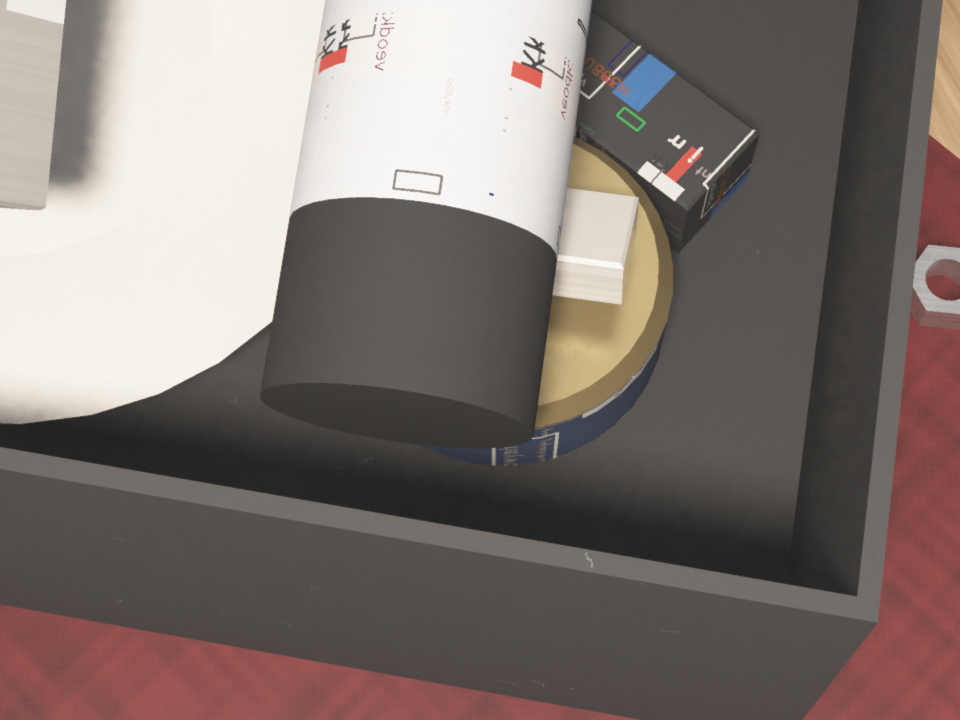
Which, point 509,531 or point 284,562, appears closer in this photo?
point 284,562

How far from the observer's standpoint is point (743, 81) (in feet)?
1.744

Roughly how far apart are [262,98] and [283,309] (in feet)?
0.344

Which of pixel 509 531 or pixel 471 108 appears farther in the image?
pixel 509 531

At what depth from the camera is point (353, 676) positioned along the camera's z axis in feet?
1.544

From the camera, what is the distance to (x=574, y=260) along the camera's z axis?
446 mm

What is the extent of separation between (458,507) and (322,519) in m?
0.126

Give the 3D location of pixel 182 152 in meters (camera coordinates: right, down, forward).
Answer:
(-0.076, -0.053, 0.485)

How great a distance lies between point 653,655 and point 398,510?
100 millimetres

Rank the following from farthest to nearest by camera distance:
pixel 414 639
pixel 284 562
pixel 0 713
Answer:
1. pixel 0 713
2. pixel 414 639
3. pixel 284 562

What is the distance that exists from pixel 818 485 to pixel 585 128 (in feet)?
0.380

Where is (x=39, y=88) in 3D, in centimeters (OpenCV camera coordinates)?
(-9.2, -5.7, 39.7)

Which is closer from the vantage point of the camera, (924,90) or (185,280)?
(924,90)

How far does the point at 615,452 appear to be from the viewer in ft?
1.607

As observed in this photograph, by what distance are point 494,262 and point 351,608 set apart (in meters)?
0.084

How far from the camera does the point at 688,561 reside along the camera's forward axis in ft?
1.571

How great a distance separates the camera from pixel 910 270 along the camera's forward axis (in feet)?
1.248

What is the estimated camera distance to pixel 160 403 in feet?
1.624

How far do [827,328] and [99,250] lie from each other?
7.25 inches

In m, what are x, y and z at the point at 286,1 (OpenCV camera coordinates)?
(-0.050, -0.093, 0.493)

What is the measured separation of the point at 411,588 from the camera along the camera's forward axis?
1.283ft

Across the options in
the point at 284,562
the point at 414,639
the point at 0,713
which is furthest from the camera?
the point at 0,713

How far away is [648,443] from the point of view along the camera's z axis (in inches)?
19.32
